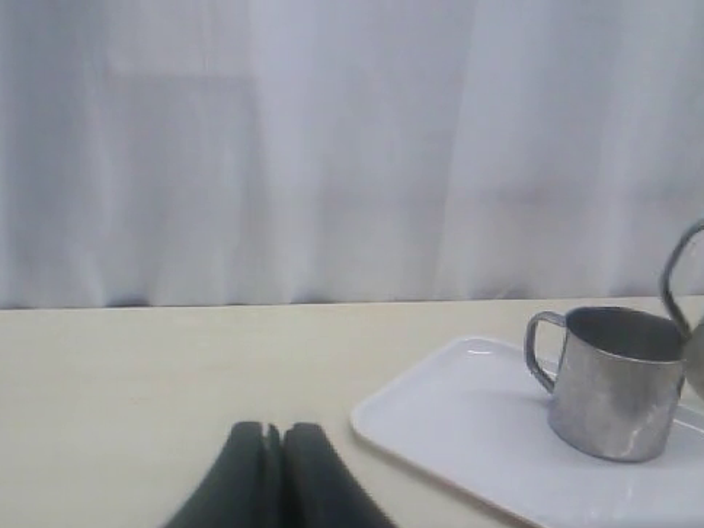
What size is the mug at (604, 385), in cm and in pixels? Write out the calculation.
Real size ~ 10.7 cm
Opposite edges: (604, 307), (604, 457)
Size in the image = 457 - 307 = 150 px
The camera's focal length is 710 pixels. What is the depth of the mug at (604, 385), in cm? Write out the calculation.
Depth = focal length * real size / size in the image = 710 * 10.7 / 150 = 50.6 cm
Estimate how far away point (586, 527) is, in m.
0.432
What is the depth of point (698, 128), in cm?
66.5
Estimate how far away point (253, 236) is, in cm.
69.0
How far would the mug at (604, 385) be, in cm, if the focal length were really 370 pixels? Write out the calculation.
Depth = focal length * real size / size in the image = 370 * 10.7 / 150 = 26.4 cm
